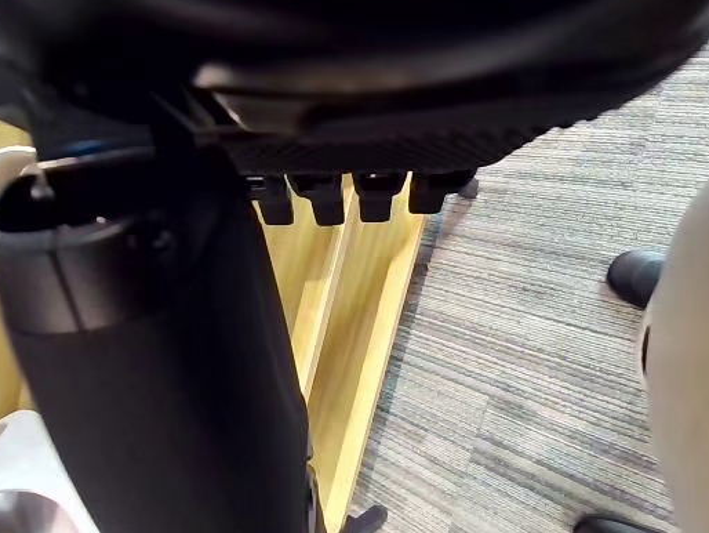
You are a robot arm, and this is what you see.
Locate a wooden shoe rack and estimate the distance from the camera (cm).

[357, 315], 57.6cm

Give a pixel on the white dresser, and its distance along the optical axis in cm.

Not found.

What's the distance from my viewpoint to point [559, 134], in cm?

About 56.7cm.

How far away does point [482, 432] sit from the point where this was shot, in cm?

About 58.0cm.

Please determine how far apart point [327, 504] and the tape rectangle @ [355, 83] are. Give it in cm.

No tape rectangle in this image.

